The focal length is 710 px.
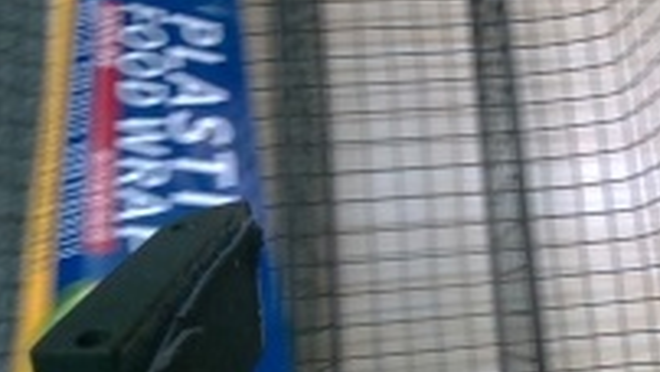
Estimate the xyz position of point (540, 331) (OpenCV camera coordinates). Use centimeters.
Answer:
(9.8, 6.8, 31.8)

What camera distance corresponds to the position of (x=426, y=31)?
13.67 inches

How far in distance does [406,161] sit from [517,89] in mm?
65

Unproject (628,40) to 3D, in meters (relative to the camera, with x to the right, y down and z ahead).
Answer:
(0.150, -0.074, 0.338)

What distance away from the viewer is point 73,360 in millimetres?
67

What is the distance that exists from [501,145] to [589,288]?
8.0cm

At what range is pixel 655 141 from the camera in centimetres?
32.8

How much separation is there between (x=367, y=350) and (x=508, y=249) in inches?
3.16

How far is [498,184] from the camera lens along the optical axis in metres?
0.331

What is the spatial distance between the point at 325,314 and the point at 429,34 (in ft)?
0.473

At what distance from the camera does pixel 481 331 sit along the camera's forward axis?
1.053 feet

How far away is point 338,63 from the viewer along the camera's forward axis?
348 mm

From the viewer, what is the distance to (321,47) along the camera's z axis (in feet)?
1.149

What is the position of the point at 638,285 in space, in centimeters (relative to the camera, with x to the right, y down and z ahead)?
(14.6, 4.7, 31.8)

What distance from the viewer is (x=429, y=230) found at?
331 mm

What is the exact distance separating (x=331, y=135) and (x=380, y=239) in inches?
2.16

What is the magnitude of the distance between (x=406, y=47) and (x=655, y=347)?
0.187 m

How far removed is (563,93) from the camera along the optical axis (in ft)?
1.105
